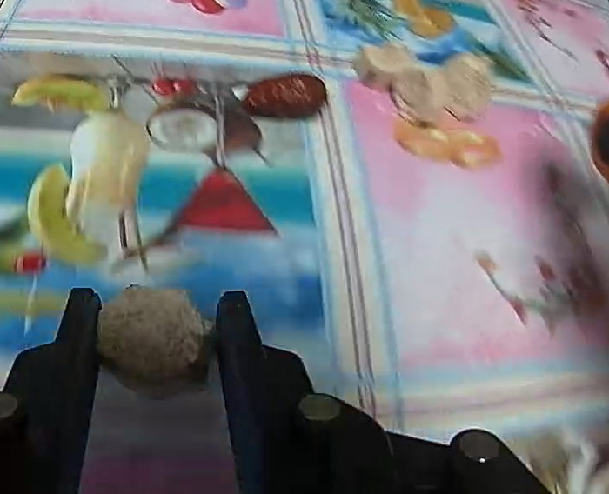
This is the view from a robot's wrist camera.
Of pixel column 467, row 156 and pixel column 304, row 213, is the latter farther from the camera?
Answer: No.
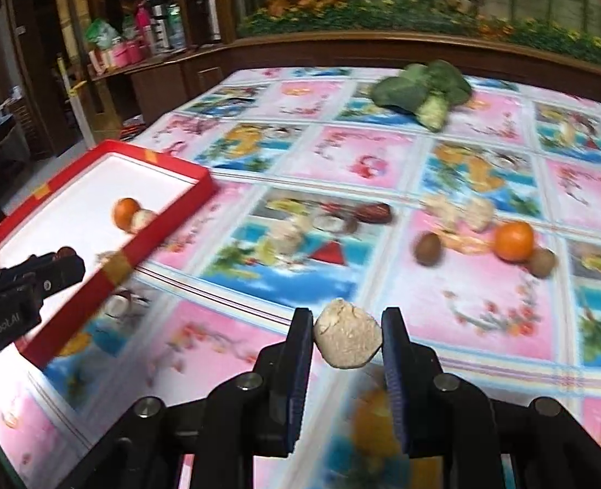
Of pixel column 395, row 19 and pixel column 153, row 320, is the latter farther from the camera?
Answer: No.
